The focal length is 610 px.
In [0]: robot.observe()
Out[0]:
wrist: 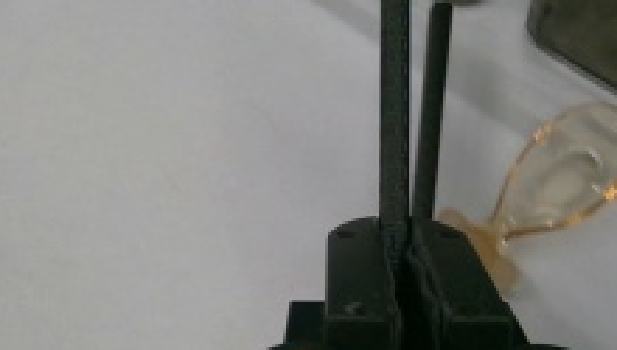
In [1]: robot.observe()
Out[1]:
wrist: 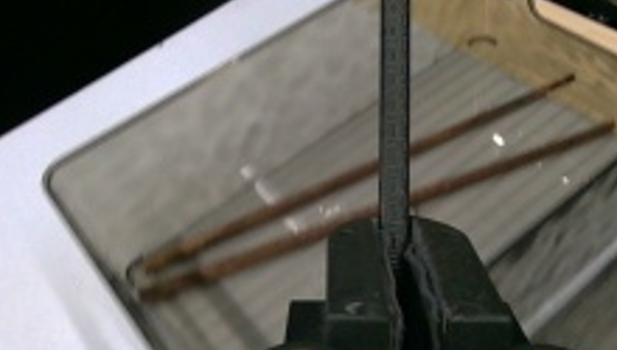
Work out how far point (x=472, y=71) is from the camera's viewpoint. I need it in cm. From the look of it, point (x=472, y=71) is 36.0cm from the camera.
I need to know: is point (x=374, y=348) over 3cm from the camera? Yep.
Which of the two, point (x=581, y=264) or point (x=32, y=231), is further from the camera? Checking point (x=581, y=264) against point (x=32, y=231), the farther from the camera turns out to be point (x=32, y=231).
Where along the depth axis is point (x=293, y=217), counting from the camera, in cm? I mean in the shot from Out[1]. Point (x=293, y=217) sits 31.0cm from the camera.
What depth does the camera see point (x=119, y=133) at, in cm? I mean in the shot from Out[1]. The camera sees point (x=119, y=133) at a depth of 26.6cm.
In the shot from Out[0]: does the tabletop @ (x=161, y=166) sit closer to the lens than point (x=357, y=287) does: Nope.
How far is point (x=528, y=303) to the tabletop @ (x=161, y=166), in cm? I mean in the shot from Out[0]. The actual distance between point (x=528, y=303) and the tabletop @ (x=161, y=166) is close to 12.2cm.
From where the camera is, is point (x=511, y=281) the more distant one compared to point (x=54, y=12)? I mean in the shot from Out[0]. Nope.
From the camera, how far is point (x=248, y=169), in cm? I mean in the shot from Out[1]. Along the camera's viewing axis, point (x=248, y=169) is 32.6cm out.
